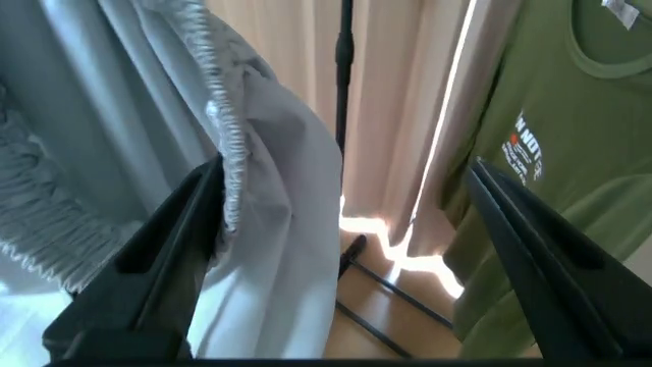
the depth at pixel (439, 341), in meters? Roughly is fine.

0.98

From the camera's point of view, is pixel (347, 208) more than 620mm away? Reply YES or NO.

YES.

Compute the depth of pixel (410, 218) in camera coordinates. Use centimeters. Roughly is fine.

111

